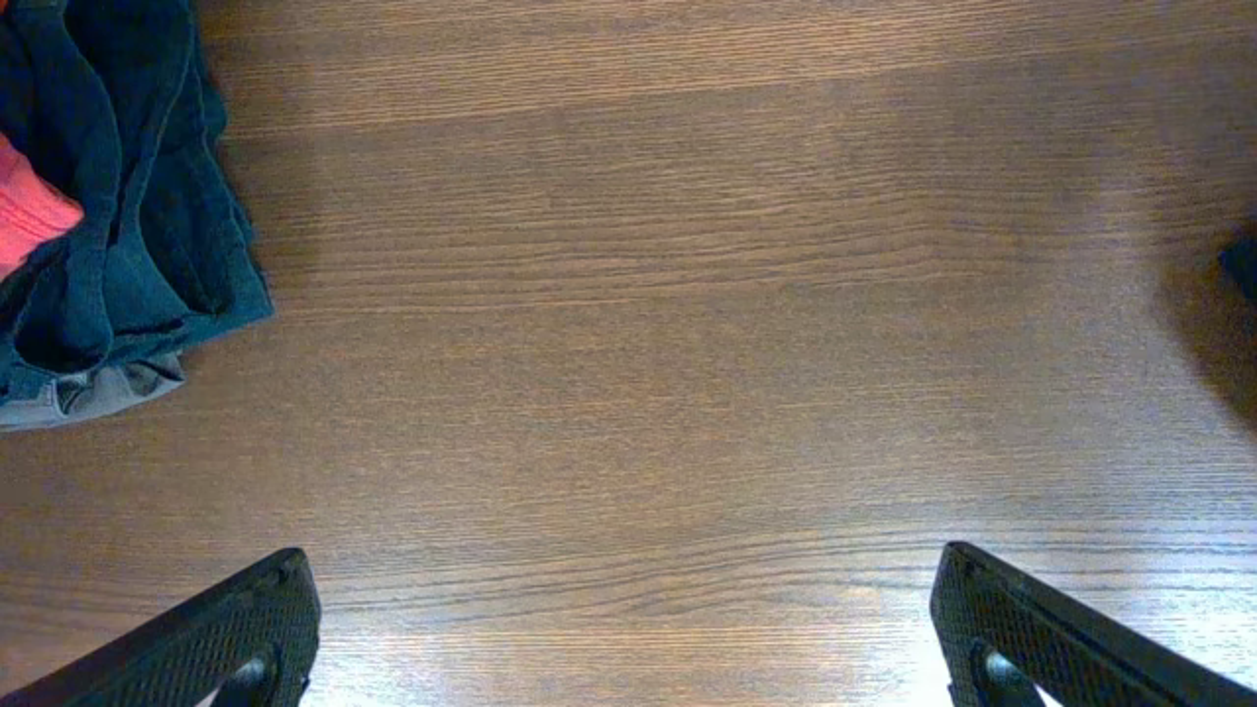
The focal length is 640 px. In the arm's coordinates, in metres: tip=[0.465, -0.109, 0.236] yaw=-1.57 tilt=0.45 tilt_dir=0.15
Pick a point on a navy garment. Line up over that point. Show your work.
Navy garment: at (142, 285)
Where the gripper would land: (661, 412)
Error right in the picture: about -0.240 m
Error up in the picture: about 0.061 m
Picture right, in the arm's axes = (cos(yaw), sin(yaw)) = (cos(-1.57), sin(-1.57)) = (0.001, -1.000)
Picture up, in the arm's axes = (-sin(yaw), cos(yaw)) = (1.000, 0.001)
Move = error right * picture right + error up * picture up = -0.240 * (0.001, -1.000) + 0.061 * (1.000, 0.001) = (0.061, 0.240) m
Goal = tip + move = (0.465, -0.109) + (0.061, 0.240) = (0.526, 0.131) m
Length of the move = sqrt(0.061^2 + 0.240^2) = 0.248 m
Lined up before the move (within 0.02 m)? 0.248 >= 0.02, so no
